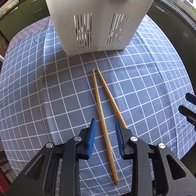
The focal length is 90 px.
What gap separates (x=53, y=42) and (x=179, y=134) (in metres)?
0.384

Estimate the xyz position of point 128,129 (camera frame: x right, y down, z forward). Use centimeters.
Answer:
(3.2, 3.3, 9.0)

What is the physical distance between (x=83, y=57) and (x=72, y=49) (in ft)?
0.096

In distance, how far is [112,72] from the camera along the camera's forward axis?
0.551ft

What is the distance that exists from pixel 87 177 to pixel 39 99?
0.173 meters

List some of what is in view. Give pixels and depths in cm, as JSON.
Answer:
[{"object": "desk", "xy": [38, 93], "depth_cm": 15.4}, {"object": "white utensil holder", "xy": [98, 22], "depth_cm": 9.9}]

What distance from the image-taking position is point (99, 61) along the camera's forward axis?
17.1 centimetres

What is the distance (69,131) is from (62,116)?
0.026 metres

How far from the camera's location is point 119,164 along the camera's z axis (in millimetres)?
136

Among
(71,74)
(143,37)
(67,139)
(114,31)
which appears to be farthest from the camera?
(143,37)

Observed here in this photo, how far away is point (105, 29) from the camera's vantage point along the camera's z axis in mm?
114

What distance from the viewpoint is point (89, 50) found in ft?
0.547

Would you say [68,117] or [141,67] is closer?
[68,117]

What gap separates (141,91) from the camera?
0.164 meters

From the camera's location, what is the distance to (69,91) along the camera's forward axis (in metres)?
0.157

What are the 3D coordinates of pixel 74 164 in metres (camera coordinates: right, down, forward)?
(-0.017, 0.044, 0.049)

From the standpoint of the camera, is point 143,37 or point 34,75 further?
point 143,37

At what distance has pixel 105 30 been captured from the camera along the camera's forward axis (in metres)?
0.116
